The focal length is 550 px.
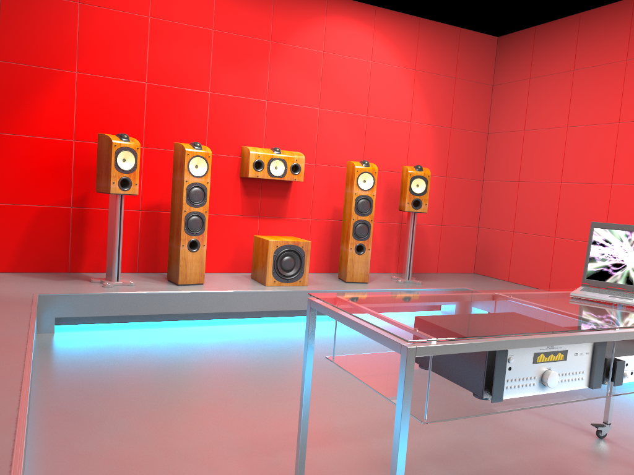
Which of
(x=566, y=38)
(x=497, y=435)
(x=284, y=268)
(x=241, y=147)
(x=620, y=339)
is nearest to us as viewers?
(x=620, y=339)

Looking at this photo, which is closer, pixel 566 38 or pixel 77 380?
pixel 77 380

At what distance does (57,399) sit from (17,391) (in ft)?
2.01

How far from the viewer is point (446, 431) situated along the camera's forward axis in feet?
7.98

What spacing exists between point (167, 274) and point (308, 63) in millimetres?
2210

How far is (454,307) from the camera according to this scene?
1.70 metres

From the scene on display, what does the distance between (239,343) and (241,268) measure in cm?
133

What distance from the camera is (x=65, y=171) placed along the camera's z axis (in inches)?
161

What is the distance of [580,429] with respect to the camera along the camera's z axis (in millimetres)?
2564

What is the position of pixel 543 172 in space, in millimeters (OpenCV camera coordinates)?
(2123, -607, 5152)

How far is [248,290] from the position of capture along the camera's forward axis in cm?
399

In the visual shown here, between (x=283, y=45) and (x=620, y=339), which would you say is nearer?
(x=620, y=339)

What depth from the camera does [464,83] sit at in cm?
561

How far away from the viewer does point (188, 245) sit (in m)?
3.99

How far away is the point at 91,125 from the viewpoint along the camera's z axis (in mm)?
4136

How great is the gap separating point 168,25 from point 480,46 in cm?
316

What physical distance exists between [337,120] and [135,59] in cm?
180

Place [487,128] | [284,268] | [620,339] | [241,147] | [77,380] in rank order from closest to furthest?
[620,339] → [77,380] → [284,268] → [241,147] → [487,128]

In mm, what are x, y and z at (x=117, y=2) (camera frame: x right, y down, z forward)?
(-1495, -1764, 4123)

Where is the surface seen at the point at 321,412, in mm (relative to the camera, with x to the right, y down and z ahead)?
(21, 809, 2540)

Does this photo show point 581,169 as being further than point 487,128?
No

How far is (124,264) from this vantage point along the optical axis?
4.35 meters

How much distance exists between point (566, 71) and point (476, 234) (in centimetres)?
183
